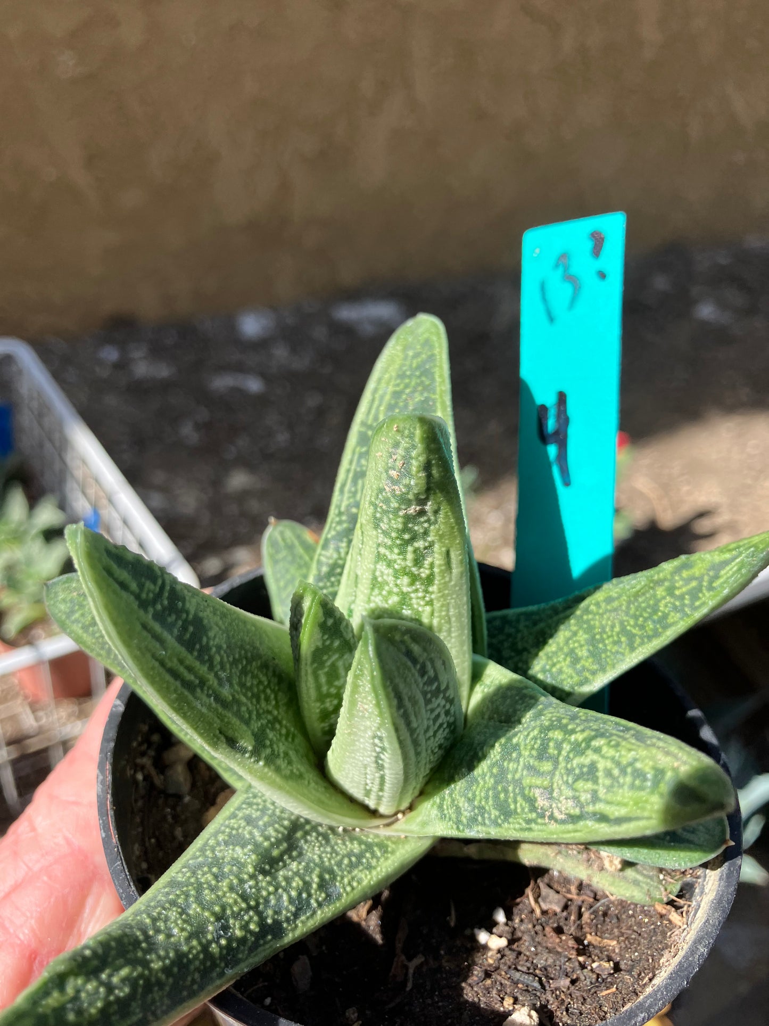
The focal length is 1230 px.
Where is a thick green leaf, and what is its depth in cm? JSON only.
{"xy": [379, 400], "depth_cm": 23.6}
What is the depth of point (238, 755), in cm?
19.7
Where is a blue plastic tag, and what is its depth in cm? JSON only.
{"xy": [567, 404], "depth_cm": 24.0}
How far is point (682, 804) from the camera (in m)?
0.168
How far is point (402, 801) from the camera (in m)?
0.214
